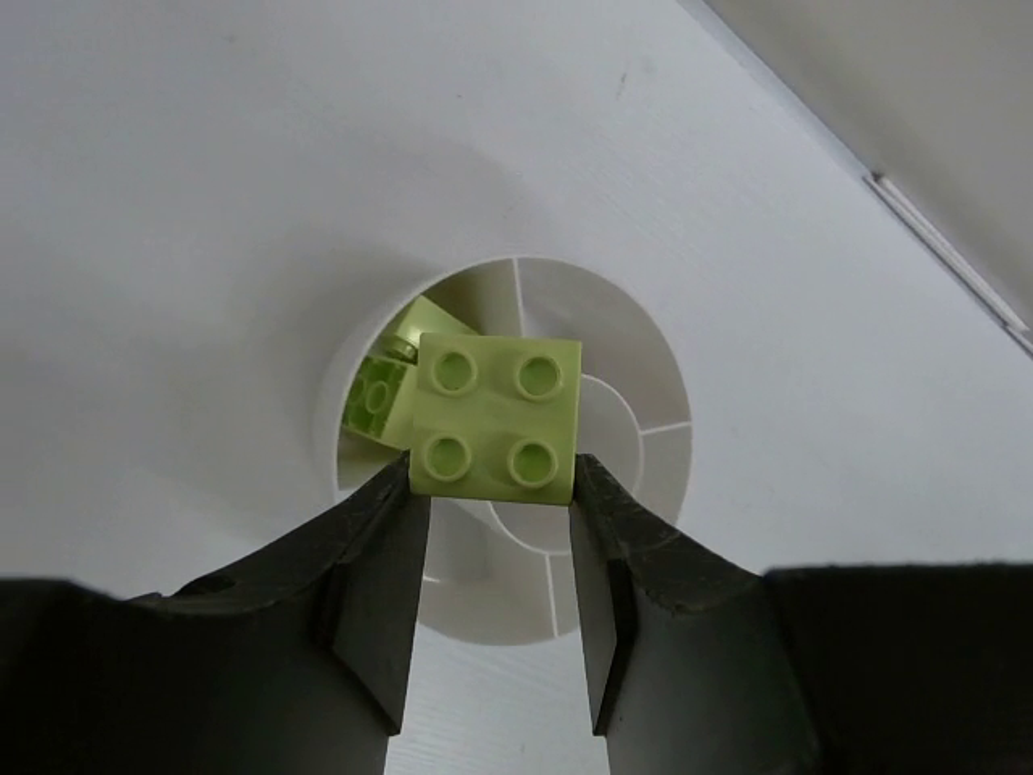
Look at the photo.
Operator: If an editor dragged the two together until they overlapped, respecting occlusion by depth, which of the white cup or the square yellow-green brick at (496, 417) would get covered?
Robot: the white cup
Operator: A list sorted from nearest to farthest from the camera puts the white cup before the square yellow-green brick at (496, 417). Is that order wrong or correct?
Robot: wrong
